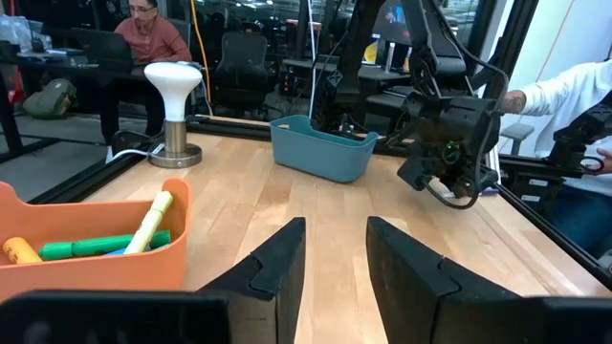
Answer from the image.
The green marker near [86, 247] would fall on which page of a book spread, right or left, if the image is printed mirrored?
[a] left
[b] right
b
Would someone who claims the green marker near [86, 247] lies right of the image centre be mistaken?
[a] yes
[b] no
a
